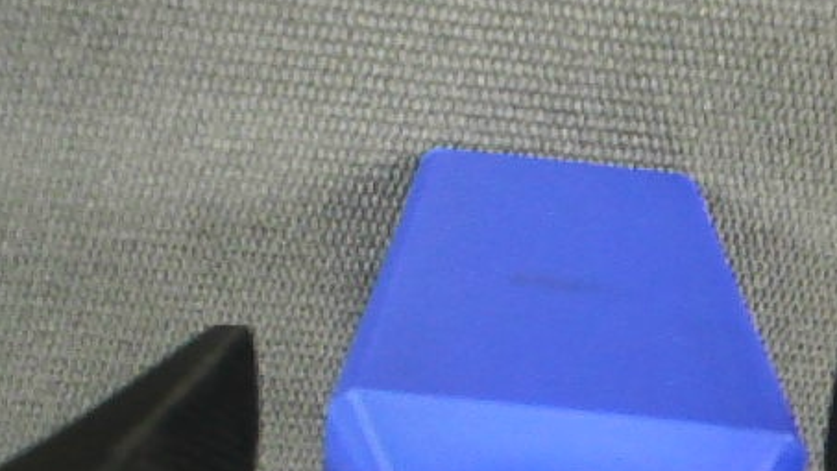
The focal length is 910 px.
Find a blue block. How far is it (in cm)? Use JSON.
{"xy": [564, 455], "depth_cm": 8.2}
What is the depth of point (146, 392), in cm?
9.5
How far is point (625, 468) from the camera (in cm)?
8.2
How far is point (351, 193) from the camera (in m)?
0.15
